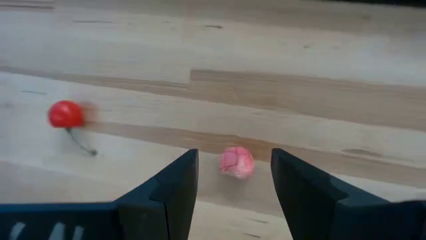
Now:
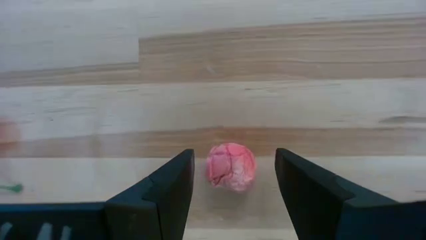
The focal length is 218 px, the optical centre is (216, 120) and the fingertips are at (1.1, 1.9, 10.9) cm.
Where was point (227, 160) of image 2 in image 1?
[235, 156]
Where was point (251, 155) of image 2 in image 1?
[251, 156]
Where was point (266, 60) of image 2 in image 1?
[274, 96]
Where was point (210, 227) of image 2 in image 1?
[216, 203]
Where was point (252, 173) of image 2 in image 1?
[250, 167]
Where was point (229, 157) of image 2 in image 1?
[237, 155]
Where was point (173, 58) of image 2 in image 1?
[211, 85]
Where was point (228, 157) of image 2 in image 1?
[236, 154]
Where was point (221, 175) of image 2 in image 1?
[229, 165]
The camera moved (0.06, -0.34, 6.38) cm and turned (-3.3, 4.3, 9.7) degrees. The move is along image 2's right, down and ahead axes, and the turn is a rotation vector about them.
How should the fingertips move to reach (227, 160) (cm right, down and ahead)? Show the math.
In image 1: (235, 156)
Lens distortion: small
Without the rotation = (235, 156) rotated by (3.3, -4.3, -9.7) degrees = (223, 141)
Parallax in y = 141 − 160 = -19 px
Pixels from centre = 141 − 120 = 21 px
Depth = (focal length × move down − pixels from centre × move ahead) / parallax = (218 × (-0.34) − 21 × 6.38) / (-19) = (-74.12 − 133.98) / (-19) = -208.1 / (-19) = 11.0 cm
Right of the camera = (x − centre x) × depth / focal length = (227 − 216) × 11.0 / 218 = 0.6 cm
Down from the camera = (y − centre y) × depth / focal length = (160 − 120) × 11.0 / 218 = 2.0 cm
Offset = (right, down, depth) − fingertips = (0.6, 2.0, 11.0) − (1.1, 1.9, 10.9) = (-0.5, 0.1, 0.1) cm
Is that point where the fingertips would close? yes
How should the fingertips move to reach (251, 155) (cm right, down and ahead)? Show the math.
In image 1: (251, 156)
Lens distortion: small
Without the rotation = (251, 156) rotated by (3.3, -4.3, -9.7) degrees = (239, 138)
Parallax in y = 138 − 155 = -17 px
Pixels from centre = 138 − 120 = 18 px
Depth = (focal length × move down − pixels from centre × move ahead) / parallax = (218 × (-0.34) − 18 × 6.38) / (-17) = (-74.12 − 114.84) / (-17) = -188.96 / (-17) = 11.1 cm
Right of the camera = (x − centre x) × depth / focal length = (251 − 216) × 11.1 / 218 = 1.8 cm
Down from the camera = (y − centre y) × depth / focal length = (155 − 120) × 11.1 / 218 = 1.8 cm
Offset = (right, down, depth) − fingertips = (1.8, 1.8, 11.1) − (1.1, 1.9, 10.9) = (0.7, -0.1, 0.2) cm
Is that point where the fingertips would close? yes
